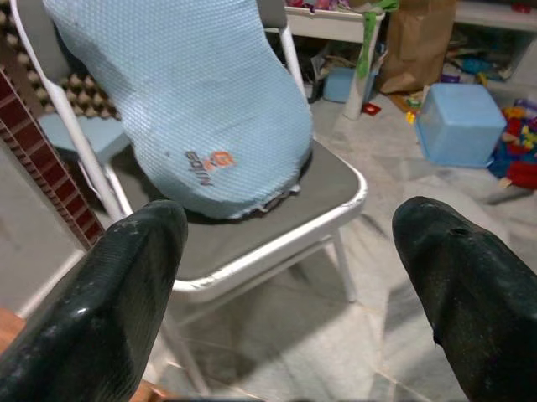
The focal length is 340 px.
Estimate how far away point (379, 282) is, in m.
0.919
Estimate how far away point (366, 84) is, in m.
1.363
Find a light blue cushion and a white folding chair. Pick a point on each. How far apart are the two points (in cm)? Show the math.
Light blue cushion: at (180, 100), depth ≈ 52.1 cm
White folding chair: at (336, 214), depth ≈ 56.1 cm
Gap across the image ≈ 30.1 cm
Depth gap = 56.1 − 52.1 = 4.0 cm
Distance = √(gap across the image² + depth gap²) = √(30.1² + 4.0²) = 30.4 cm
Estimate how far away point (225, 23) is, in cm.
54.3
